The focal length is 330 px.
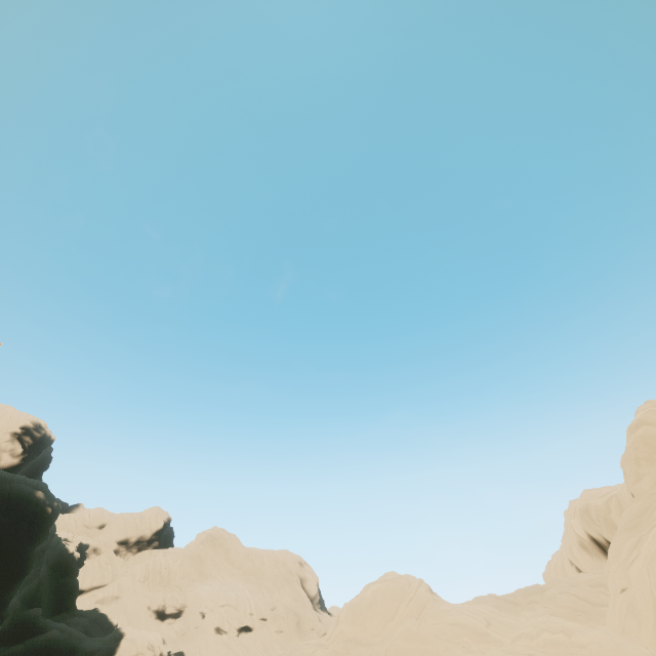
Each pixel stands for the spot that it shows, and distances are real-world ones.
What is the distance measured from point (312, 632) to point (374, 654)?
58570 millimetres

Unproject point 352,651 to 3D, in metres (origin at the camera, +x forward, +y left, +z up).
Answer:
(20.92, -1.54, -20.63)

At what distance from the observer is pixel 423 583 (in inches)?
855

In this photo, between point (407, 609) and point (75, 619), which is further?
point (75, 619)

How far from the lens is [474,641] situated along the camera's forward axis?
16.2 metres

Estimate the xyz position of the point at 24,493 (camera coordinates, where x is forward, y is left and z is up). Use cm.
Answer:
(3550, 3289, -1792)

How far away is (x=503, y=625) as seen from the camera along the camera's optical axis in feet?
60.8

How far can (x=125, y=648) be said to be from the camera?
3438 centimetres

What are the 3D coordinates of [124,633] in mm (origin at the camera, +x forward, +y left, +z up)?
(37250, 23107, -34747)

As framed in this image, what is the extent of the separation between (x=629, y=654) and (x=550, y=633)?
2.76m

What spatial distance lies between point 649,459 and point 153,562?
95117 mm

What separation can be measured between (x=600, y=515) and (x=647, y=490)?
25.9 ft

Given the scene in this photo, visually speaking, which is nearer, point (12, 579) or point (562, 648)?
point (562, 648)

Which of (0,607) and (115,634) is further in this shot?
(115,634)

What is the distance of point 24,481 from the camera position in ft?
129

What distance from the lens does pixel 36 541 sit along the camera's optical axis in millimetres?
34375

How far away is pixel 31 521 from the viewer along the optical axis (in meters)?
34.5

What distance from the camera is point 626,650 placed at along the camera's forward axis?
35.0 feet

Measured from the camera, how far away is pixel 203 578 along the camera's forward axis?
75000 mm

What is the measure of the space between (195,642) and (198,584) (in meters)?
13.0

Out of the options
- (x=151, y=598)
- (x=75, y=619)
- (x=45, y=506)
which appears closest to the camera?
(x=45, y=506)

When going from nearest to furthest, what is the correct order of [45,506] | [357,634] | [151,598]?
[357,634], [45,506], [151,598]

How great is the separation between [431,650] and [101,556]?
9453 centimetres
